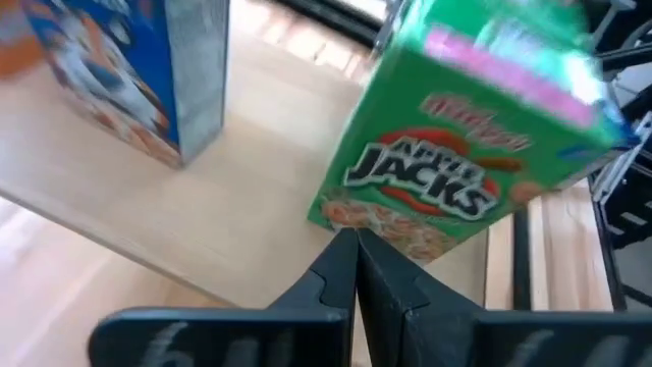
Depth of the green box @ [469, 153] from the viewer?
Approx. 11.7 cm.

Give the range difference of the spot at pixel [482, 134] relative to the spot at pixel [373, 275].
Approx. 3.1 cm.

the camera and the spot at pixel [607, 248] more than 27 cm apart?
Yes.

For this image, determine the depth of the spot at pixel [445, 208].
Approx. 14.4 cm.

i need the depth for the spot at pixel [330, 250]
Approx. 8.5 cm.

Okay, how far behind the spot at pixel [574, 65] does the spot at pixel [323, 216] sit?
Approx. 7.4 cm.

